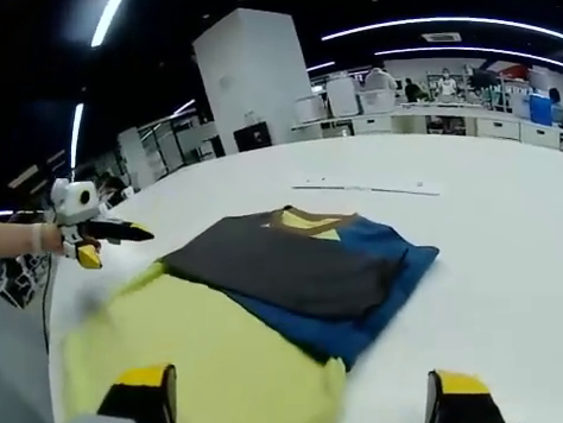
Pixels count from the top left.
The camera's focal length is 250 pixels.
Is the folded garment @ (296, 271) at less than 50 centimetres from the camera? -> yep
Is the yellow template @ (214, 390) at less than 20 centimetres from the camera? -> yep
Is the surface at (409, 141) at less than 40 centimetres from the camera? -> nope
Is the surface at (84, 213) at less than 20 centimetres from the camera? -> nope
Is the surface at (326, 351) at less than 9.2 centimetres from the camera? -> nope
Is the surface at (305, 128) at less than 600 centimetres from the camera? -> yep
